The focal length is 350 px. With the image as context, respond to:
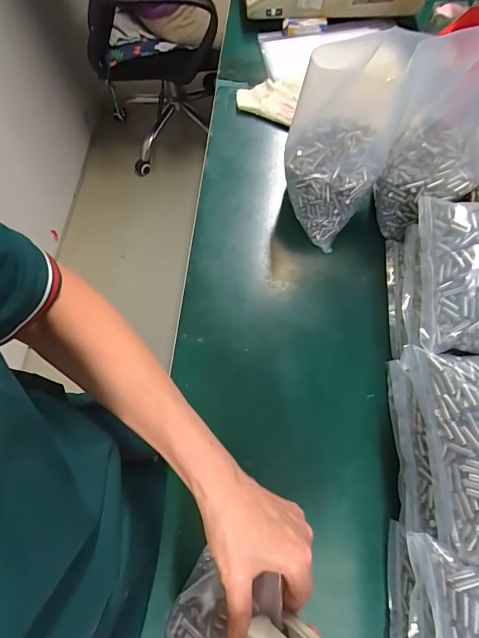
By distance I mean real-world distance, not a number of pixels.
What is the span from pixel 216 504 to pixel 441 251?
330 mm

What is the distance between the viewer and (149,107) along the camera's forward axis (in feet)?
5.030

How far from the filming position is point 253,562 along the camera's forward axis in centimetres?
24.2

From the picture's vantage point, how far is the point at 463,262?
1.155ft

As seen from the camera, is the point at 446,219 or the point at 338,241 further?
the point at 338,241

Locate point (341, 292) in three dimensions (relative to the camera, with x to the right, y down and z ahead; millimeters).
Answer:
(138, -36, 480)

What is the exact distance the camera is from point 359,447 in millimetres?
412

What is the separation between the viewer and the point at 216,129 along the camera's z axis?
58.8 centimetres

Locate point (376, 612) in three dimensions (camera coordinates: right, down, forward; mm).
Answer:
(138, 295, 356)

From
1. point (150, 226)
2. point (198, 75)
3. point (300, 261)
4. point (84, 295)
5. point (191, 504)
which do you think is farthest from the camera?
point (150, 226)

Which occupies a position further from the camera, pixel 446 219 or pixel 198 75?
pixel 198 75

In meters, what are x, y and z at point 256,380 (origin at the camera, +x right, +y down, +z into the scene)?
(0.021, 0.078, 0.446)

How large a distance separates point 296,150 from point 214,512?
41.5cm

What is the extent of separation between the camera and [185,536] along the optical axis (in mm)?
382

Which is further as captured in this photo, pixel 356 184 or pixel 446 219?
pixel 356 184

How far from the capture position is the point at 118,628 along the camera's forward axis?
10.34 inches

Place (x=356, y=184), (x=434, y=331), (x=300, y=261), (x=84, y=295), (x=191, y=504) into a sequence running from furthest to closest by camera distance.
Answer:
(x=300, y=261), (x=356, y=184), (x=191, y=504), (x=434, y=331), (x=84, y=295)

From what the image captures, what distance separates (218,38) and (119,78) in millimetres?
358

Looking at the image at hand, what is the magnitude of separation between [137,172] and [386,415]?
146.5 cm

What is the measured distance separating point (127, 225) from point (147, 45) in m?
0.687

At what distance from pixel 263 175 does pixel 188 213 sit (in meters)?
0.998

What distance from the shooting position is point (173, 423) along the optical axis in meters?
0.259

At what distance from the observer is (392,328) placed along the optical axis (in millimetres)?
446
